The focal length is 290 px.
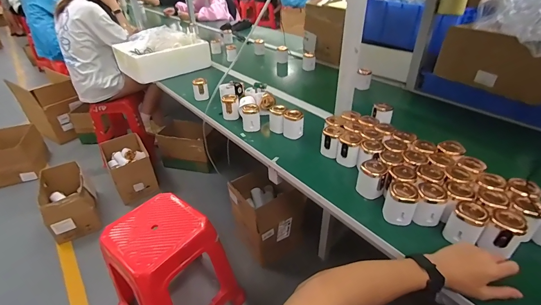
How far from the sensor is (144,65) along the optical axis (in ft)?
4.077

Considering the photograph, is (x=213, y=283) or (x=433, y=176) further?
(x=213, y=283)

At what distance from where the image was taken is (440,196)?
55.9cm

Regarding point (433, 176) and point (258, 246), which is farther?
point (258, 246)

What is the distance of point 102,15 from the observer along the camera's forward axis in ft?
5.243

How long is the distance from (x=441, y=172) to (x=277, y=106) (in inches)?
19.00

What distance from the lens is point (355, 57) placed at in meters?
0.826

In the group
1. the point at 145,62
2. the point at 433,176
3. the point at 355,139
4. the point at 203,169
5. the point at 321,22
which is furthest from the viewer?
the point at 203,169

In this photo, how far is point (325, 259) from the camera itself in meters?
1.291

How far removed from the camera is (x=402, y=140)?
0.725 m

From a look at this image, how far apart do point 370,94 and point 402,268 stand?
881mm

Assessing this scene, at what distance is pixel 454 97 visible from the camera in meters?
1.028

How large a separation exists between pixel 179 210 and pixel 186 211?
0.029 metres

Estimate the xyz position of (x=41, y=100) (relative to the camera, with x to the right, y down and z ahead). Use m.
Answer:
(-1.621, -0.369, 2.037)

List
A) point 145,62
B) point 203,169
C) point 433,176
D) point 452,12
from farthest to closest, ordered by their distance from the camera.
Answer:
point 203,169
point 145,62
point 452,12
point 433,176

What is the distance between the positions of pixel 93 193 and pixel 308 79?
1.272 meters

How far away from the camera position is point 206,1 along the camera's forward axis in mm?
2568

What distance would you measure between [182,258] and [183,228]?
0.096 metres

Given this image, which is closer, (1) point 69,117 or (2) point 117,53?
(2) point 117,53

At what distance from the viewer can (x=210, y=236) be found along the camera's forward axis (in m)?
0.976

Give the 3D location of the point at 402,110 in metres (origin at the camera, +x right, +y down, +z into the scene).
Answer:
(0.478, -0.151, 1.046)

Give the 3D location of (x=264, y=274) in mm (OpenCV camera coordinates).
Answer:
(-26, 527, 1243)

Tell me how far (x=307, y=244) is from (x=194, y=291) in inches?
20.30
